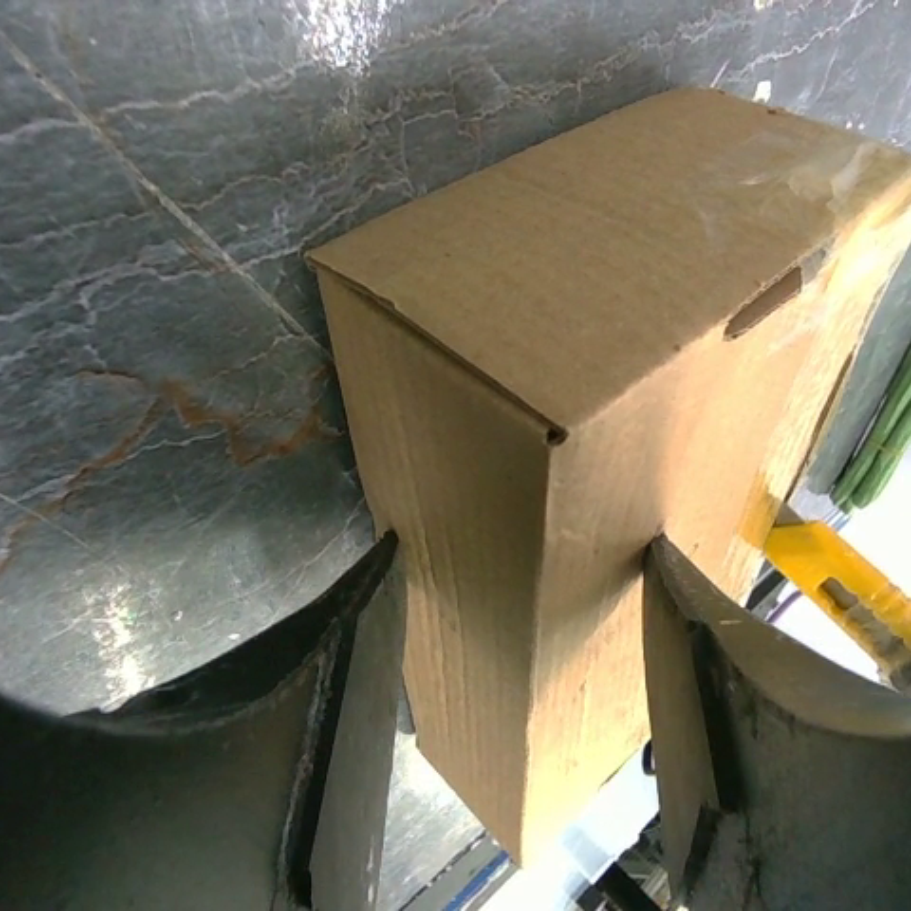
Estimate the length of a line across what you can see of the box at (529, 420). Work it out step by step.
Actual span ≈ 14.3 cm
Opposite edges: (406, 681), (685, 90)
Span in the image = √((685 − 406)² + (681 − 90)²) = 654 px
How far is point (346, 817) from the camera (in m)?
0.09
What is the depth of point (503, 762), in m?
0.16
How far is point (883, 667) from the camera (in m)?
0.18
